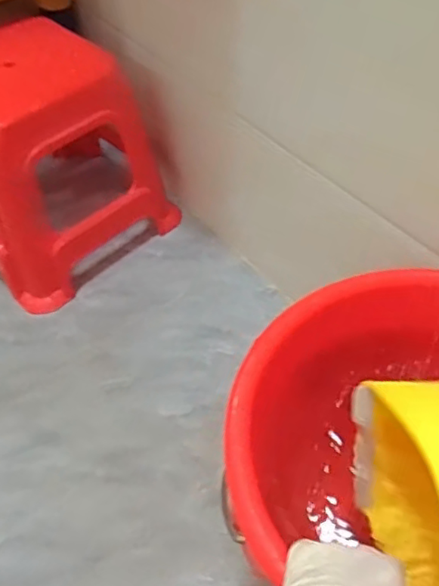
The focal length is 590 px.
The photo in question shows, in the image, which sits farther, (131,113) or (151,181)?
(151,181)

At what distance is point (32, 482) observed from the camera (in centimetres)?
82.1

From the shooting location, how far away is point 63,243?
997 mm

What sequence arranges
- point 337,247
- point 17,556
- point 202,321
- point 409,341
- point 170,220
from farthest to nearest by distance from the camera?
point 170,220 > point 202,321 > point 337,247 > point 17,556 > point 409,341

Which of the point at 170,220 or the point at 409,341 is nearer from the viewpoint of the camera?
the point at 409,341

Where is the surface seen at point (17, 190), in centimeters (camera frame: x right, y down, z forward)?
(-30.2, -15.3, 89.2)

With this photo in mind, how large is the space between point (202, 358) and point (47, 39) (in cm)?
58.1

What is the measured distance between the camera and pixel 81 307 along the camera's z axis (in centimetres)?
104.5

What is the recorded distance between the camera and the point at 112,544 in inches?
30.98

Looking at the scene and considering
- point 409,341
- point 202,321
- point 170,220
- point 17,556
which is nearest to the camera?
point 409,341

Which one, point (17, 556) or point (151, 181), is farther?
point (151, 181)

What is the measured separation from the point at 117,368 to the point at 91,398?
70 mm

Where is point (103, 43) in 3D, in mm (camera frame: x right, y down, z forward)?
(-226, -488, 1155)

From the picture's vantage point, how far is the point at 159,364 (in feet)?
3.18

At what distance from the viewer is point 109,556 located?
77.9 cm

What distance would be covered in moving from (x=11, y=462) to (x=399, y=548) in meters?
0.55

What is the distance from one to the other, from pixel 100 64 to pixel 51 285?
380 mm

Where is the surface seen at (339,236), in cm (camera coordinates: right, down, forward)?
(18.7, -8.8, 90.1)

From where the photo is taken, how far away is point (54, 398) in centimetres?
90.5

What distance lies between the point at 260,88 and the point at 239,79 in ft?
0.17

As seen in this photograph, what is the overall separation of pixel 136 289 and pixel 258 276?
8.85 inches

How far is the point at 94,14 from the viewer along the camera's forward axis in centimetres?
111.3

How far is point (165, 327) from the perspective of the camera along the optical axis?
1.01 meters
